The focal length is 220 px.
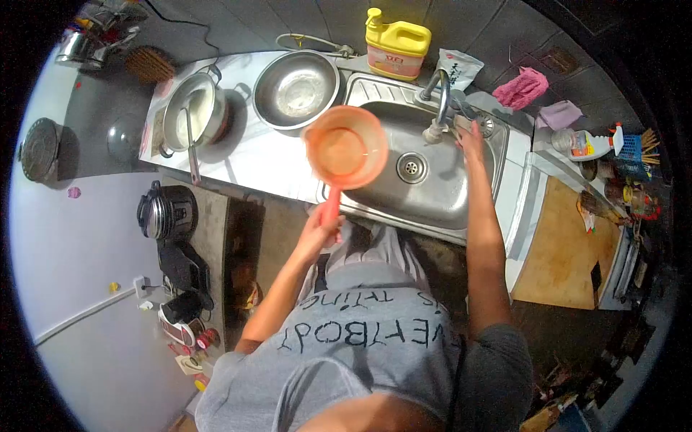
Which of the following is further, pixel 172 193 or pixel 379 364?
pixel 172 193

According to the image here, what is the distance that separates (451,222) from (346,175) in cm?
42.6

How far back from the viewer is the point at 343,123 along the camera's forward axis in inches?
19.50

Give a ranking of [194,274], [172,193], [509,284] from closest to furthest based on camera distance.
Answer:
[509,284] → [172,193] → [194,274]

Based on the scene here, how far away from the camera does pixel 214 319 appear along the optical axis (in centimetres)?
108.9

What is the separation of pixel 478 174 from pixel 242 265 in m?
1.468

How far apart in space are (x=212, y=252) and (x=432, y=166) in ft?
3.692

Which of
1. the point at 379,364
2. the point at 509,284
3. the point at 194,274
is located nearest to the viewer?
the point at 379,364

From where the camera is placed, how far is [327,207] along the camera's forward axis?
17.33 inches

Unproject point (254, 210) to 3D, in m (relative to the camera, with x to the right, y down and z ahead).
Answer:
(-0.629, -0.039, 1.393)

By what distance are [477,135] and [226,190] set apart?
153.0cm

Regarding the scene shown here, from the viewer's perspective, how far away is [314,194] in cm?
64.6

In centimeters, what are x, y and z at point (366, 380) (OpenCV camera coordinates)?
(1.7, 15.3, 16.5)

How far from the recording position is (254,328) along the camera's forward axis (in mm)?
355

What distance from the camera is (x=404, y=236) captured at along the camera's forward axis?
1.413 meters

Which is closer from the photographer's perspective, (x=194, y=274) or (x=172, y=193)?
(x=172, y=193)

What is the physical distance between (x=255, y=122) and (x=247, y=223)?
902mm

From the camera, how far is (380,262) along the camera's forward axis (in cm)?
47.3

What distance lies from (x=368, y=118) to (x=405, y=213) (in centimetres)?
38.8

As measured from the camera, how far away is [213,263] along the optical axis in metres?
1.013

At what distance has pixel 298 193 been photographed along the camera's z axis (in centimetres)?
65.3

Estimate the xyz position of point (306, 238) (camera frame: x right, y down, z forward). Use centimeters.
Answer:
(-7.7, 4.0, 40.5)
